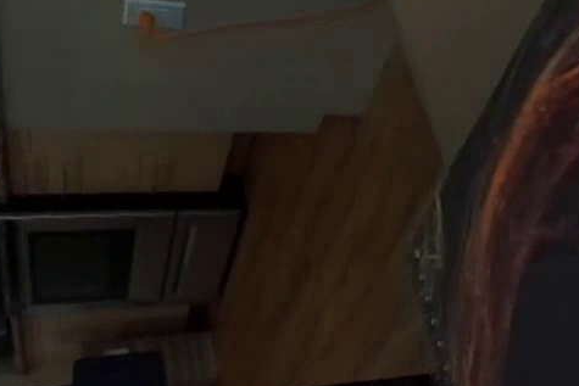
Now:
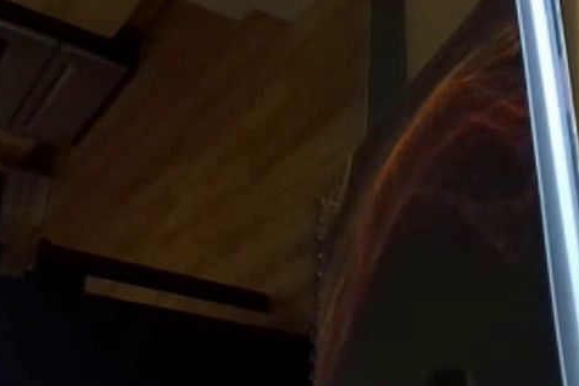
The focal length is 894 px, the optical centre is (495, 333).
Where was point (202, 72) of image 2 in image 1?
[303, 189]
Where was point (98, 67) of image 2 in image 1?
[215, 220]
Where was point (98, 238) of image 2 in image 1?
[266, 371]
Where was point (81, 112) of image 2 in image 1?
[215, 265]
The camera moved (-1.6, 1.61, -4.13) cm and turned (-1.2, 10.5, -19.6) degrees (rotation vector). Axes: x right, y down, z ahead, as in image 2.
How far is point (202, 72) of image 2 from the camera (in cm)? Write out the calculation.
Match in image 1: (303, 189)
Lens distortion: small
With the camera's turn undone = (303, 189) rotated by (1.2, -10.5, 19.6) degrees = (193, 74)
Shift in x = 193 - 202 = -9 px, too small to triangulate
Depth ~ 264.7 cm
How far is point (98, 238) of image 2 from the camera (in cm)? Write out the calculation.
Match in image 1: (266, 371)
Lens distortion: small
With the camera's turn undone = (266, 371) rotated by (1.2, -10.5, 19.6) degrees = (88, 241)
Shift in x = 88 - 98 = -10 px
Pixels from centre = 88 - 495 = -407 px
Depth = (focal length * move right - pixels from centre * move ahead) / shift = (894 * (-1.6) - (-407) * (-4.13)) / (-10) = (-1430.4 - 1680.91) / (-10) = -3111.31 / (-10) = 311.1 cm
